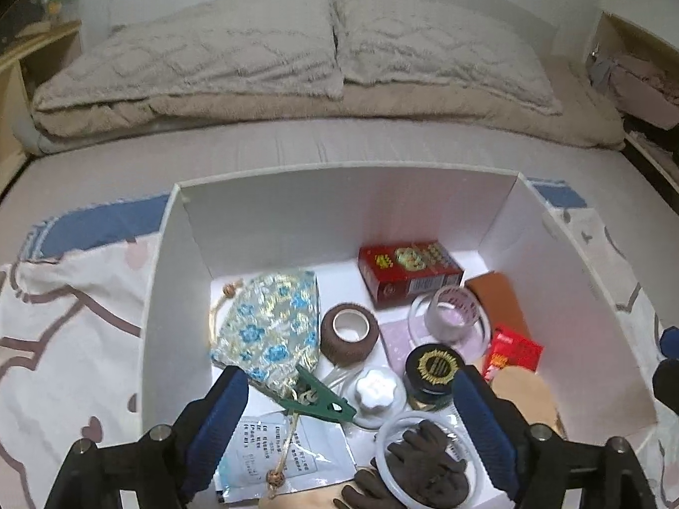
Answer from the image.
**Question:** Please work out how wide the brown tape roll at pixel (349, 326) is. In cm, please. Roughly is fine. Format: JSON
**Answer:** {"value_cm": 4}

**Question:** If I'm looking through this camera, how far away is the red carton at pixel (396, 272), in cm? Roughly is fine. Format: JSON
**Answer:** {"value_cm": 27}

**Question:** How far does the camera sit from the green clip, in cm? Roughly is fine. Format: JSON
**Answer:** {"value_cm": 20}

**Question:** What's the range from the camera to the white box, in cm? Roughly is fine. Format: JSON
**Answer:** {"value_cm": 23}

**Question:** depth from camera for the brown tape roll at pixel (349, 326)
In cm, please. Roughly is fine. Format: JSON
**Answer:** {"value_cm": 24}

